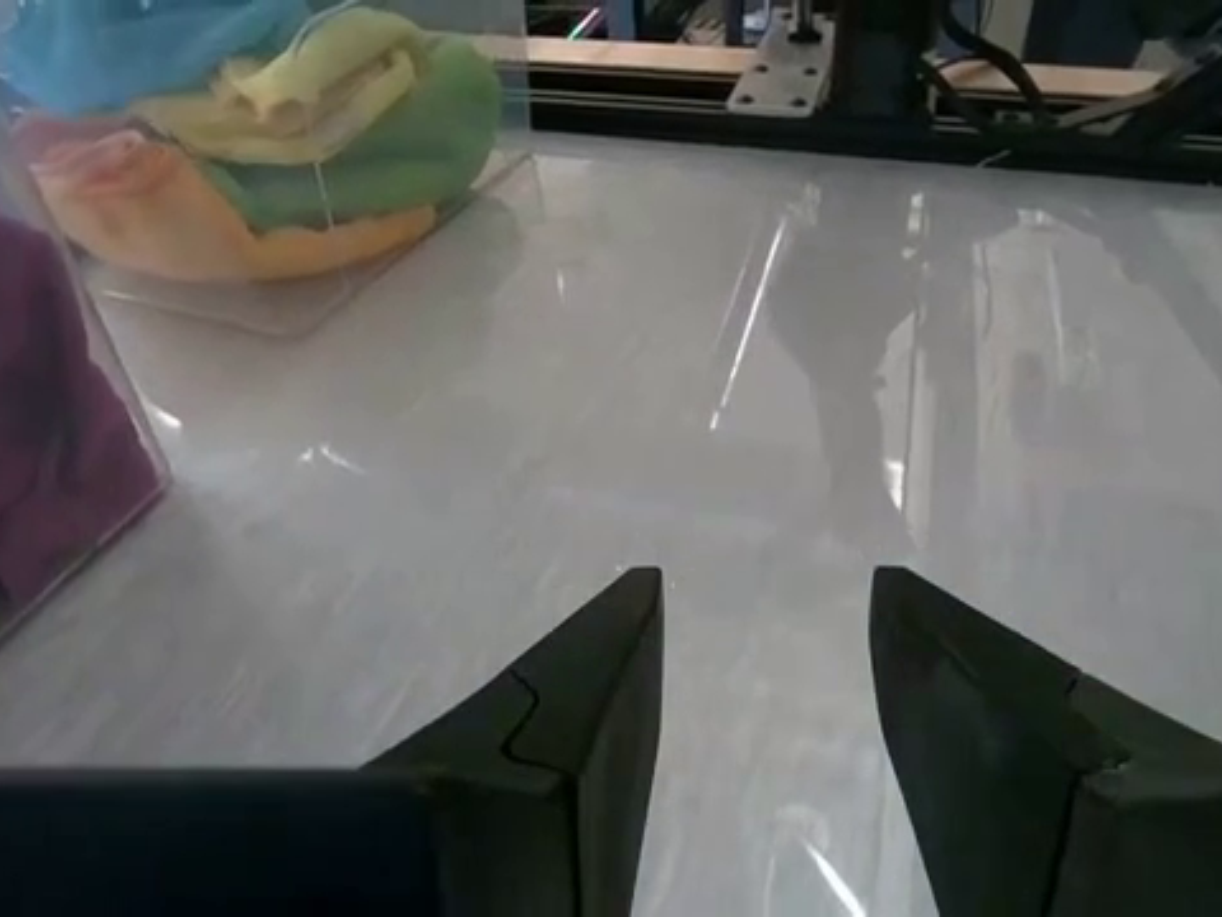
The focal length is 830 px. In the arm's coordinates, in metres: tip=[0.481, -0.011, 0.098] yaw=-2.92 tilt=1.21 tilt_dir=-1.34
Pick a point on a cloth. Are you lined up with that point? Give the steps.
Cloth: at (131, 199)
Spot straight below the gripper: below the picture
Offset right in the picture ≈ -0.232 m
Offset up in the picture ≈ 0.237 m
Picture right, in the arm's axes = (cos(yaw), sin(yaw)) = (cos(-2.92), sin(-2.92)) = (-0.976, -0.220)
Picture up, in the arm's axes = (-sin(yaw), cos(yaw)) = (0.220, -0.976)
Move = offset right × picture right + offset up × picture up = -0.232 × (-0.976, -0.220) + 0.237 × (0.220, -0.976) = (0.279, -0.180) m
New position = tip + move = (0.481, -0.011) + (0.279, -0.180) = (0.760, -0.191) m
Length of the move = √(0.279² + (-0.180)²) = 0.332 m
Lined up (within 0.02 m)? 0.332 ≥ 0.02, so no
